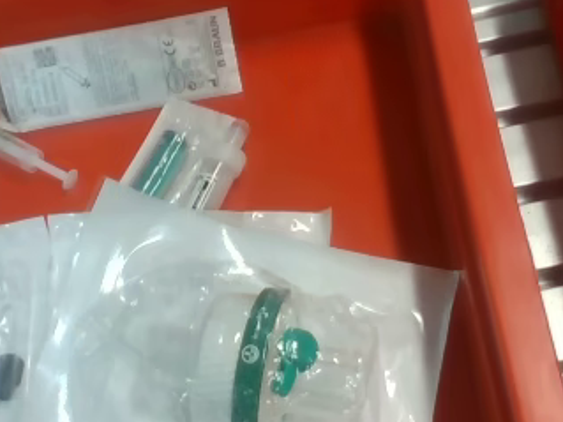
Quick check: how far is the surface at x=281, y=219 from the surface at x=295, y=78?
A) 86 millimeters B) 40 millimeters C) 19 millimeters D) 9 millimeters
A

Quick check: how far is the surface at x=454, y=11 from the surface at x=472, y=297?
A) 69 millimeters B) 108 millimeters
B

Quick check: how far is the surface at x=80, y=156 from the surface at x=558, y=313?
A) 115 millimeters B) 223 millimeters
B

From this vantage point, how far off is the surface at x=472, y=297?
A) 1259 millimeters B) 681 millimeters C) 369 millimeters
C

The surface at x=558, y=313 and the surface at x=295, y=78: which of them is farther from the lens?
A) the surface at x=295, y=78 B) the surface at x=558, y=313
A

